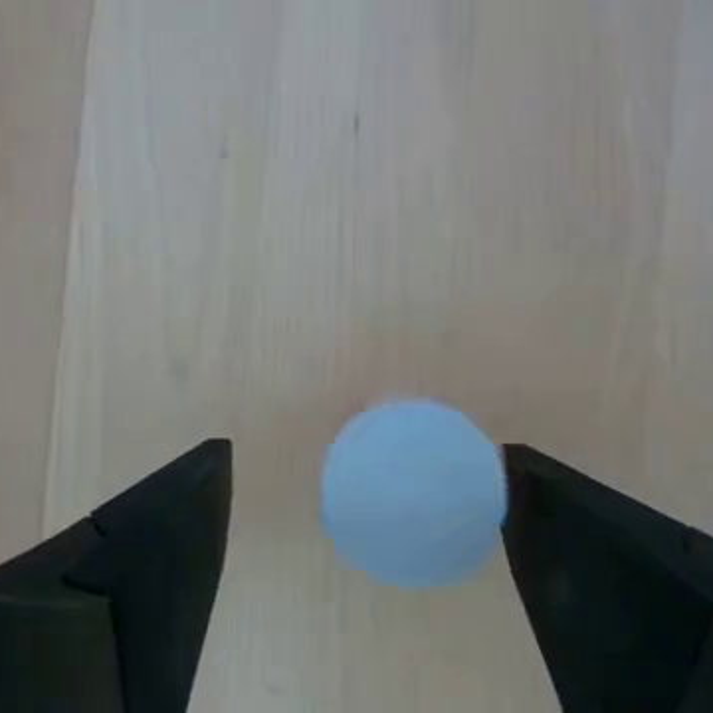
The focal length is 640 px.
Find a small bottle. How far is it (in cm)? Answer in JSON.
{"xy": [412, 494], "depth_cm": 8.8}
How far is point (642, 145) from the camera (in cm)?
14.6
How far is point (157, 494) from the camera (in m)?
0.082
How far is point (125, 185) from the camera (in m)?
0.159
